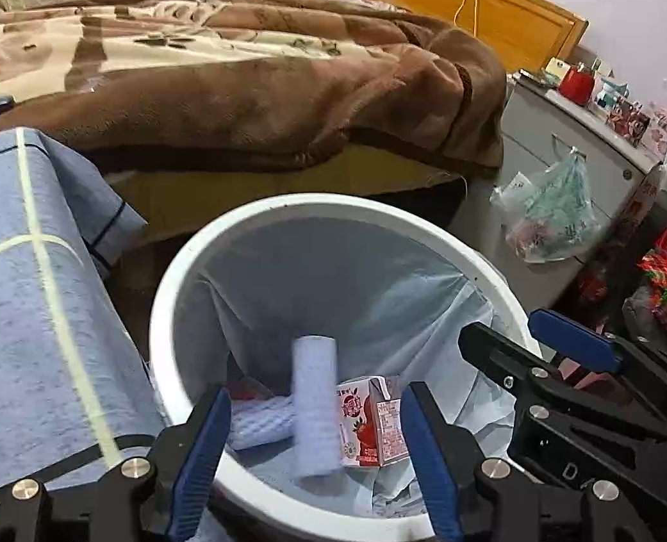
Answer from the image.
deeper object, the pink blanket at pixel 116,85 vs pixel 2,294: Not in the image
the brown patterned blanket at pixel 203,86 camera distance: 53 cm
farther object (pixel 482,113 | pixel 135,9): Pixel 135,9
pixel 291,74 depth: 63 cm
